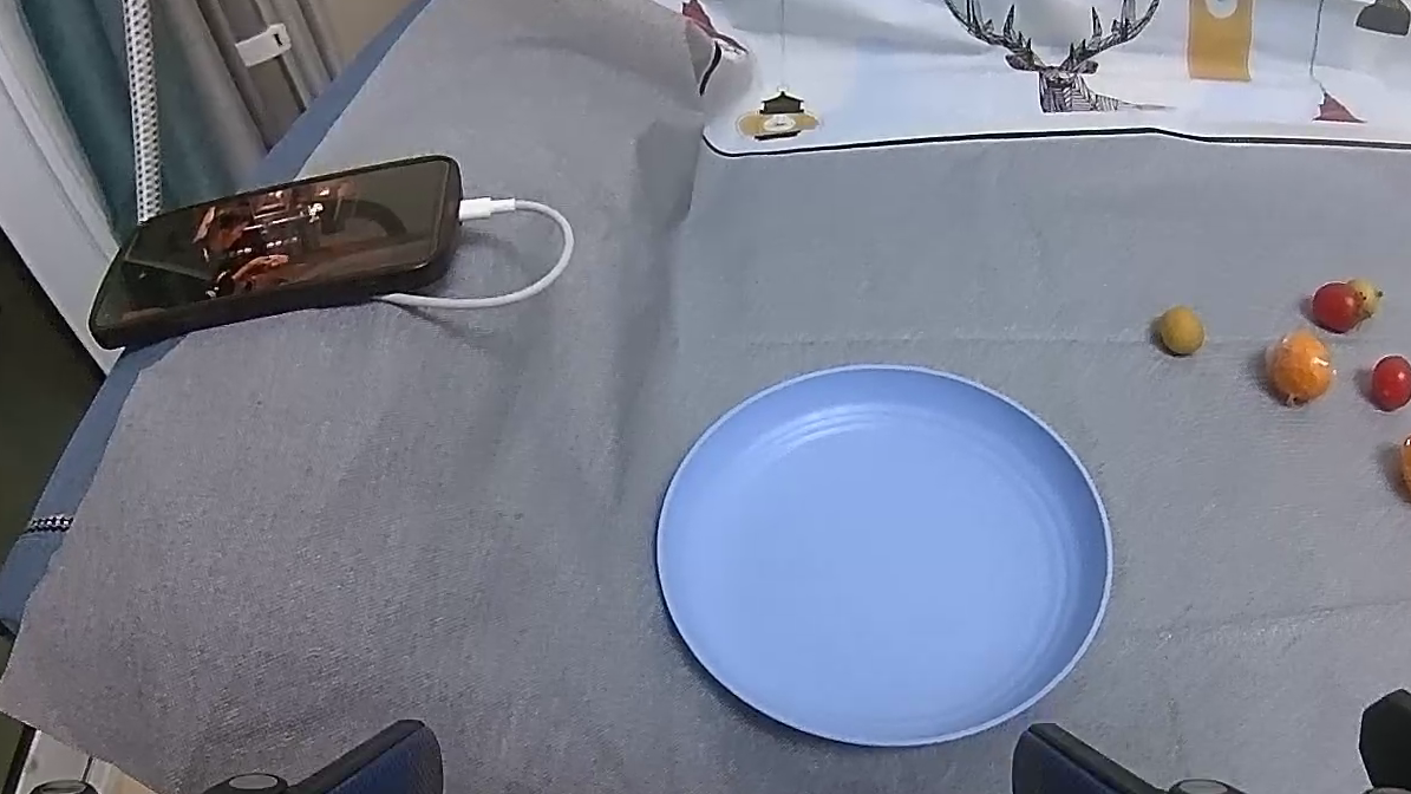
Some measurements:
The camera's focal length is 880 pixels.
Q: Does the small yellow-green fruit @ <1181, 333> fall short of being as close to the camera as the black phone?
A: yes
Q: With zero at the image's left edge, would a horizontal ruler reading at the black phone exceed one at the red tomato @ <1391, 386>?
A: no
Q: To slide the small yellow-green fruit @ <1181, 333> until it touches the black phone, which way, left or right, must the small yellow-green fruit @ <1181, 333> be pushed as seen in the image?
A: left
